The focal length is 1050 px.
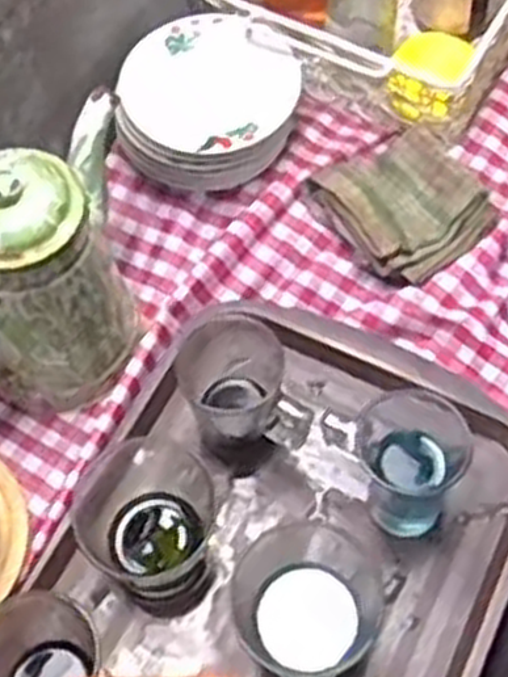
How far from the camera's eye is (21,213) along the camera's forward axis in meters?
0.675

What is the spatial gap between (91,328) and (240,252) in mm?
157

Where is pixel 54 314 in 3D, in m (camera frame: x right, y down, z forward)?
(-0.141, -0.018, 0.737)

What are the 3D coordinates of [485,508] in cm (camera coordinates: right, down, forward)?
(17.0, 12.4, 78.7)

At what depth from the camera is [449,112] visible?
86.3 cm

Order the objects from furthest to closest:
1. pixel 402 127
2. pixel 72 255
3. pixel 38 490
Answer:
pixel 402 127 → pixel 38 490 → pixel 72 255

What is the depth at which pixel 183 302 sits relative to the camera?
0.848 meters

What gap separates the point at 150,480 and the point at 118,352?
4.04 inches

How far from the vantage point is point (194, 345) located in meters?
0.741

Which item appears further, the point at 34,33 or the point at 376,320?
the point at 376,320

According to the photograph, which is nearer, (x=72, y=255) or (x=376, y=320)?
(x=72, y=255)

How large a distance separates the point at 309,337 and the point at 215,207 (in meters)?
0.142

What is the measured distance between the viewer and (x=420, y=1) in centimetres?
94.8

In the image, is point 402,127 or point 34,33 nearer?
point 34,33

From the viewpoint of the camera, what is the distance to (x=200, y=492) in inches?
31.98

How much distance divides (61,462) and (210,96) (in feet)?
1.056

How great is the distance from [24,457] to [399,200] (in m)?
0.371

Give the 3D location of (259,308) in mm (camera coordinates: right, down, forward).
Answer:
(4, -25, 855)

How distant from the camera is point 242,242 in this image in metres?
0.876

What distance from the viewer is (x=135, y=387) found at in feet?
2.665

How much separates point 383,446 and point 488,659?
172 millimetres

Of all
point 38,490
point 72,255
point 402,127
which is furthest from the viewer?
point 402,127

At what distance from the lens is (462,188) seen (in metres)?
0.843
